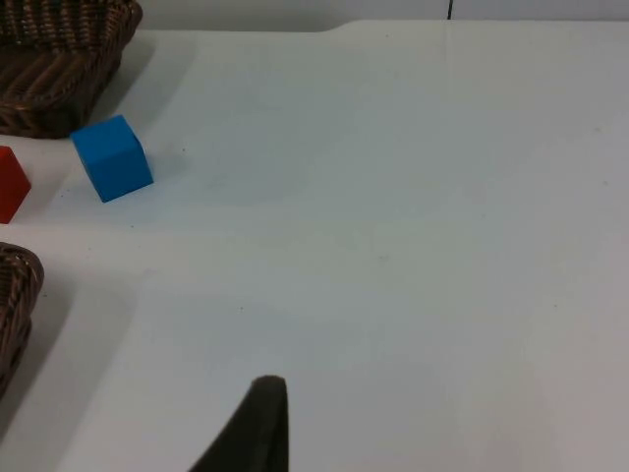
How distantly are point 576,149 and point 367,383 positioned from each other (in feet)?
1.039

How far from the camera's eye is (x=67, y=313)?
472 mm

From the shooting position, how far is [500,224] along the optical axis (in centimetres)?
51.0

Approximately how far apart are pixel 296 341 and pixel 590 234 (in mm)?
260

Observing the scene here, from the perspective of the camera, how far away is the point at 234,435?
0.090 metres

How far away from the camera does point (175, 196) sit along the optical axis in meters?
0.552

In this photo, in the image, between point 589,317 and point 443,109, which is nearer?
point 589,317

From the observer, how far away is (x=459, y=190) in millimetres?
540

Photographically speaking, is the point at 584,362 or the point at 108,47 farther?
the point at 108,47

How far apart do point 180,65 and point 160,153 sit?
0.153 meters

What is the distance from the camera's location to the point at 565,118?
0.597 m

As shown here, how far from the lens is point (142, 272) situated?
495 millimetres

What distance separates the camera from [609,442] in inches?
15.13

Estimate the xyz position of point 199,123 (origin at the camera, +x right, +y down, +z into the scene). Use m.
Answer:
(-0.118, -0.134, 0.619)

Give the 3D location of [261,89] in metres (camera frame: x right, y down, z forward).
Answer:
(-0.056, -0.177, 0.652)

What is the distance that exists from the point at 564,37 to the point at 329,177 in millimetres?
348

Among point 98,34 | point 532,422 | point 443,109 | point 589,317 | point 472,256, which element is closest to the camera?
point 532,422

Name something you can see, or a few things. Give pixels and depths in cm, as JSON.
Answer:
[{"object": "blue cube", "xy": [113, 156], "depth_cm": 52.1}]
